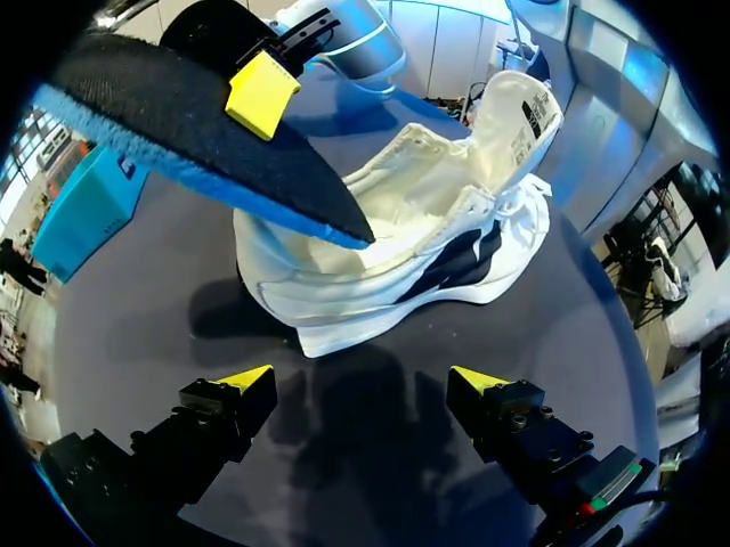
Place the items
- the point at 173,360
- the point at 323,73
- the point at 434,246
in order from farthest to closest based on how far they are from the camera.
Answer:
1. the point at 323,73
2. the point at 173,360
3. the point at 434,246

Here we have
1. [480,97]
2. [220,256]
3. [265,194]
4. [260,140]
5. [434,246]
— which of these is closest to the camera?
[265,194]

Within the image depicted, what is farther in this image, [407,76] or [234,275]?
[407,76]

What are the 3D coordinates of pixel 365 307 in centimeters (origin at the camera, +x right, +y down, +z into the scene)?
(0.1, 1.6, 13.4)

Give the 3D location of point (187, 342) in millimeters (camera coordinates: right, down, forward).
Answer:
(-166, 60, 179)

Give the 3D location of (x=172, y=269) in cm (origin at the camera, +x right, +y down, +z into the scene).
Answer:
(-22.1, -1.1, 21.7)

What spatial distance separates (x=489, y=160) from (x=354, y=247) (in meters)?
0.132

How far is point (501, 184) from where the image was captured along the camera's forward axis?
109 millimetres

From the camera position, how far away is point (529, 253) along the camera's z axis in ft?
0.582

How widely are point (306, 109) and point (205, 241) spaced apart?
1.148 ft

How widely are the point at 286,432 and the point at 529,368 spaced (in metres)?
0.211

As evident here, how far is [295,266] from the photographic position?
0.103 m

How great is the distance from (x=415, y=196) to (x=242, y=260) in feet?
0.453

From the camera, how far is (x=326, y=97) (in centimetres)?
43.4

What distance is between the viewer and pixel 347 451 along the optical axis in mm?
143

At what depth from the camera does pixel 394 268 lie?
117mm

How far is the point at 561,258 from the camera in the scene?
0.733 feet

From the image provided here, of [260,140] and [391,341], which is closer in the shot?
[260,140]

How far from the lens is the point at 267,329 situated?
0.188 m

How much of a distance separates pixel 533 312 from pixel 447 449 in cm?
15.0

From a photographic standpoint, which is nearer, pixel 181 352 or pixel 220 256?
pixel 181 352

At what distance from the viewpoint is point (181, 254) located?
226mm

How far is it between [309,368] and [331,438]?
0.187 feet
